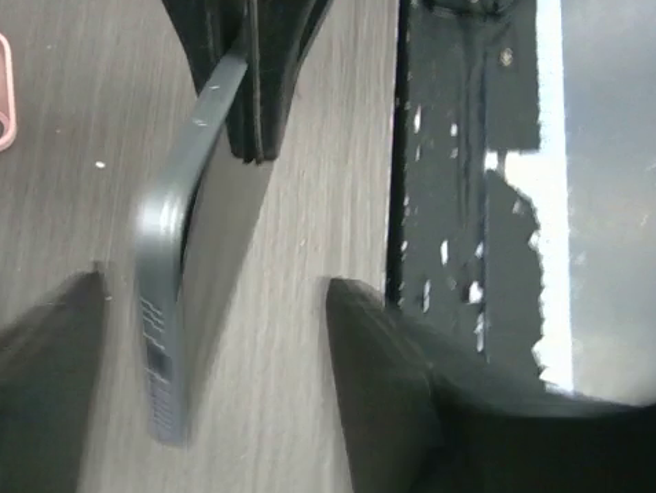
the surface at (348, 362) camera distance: 123 millimetres
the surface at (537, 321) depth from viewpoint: 434 millimetres
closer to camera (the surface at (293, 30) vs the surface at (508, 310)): the surface at (293, 30)
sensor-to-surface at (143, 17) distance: 367 millimetres
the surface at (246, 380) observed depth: 358 millimetres
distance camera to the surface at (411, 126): 427 millimetres
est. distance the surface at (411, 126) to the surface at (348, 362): 327 millimetres
